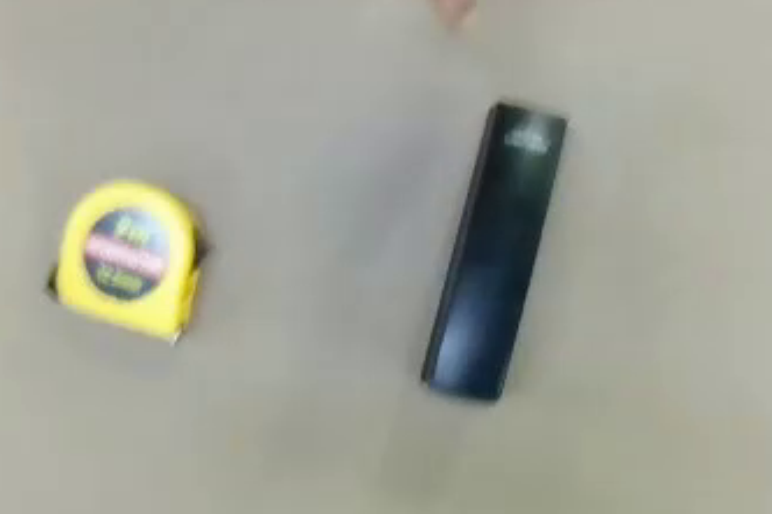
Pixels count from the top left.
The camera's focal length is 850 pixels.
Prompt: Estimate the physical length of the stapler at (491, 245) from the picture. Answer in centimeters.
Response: My estimate is 11.3cm.

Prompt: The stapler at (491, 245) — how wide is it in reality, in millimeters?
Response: roughly 30mm

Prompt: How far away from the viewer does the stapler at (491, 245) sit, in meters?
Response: That's 0.308m.

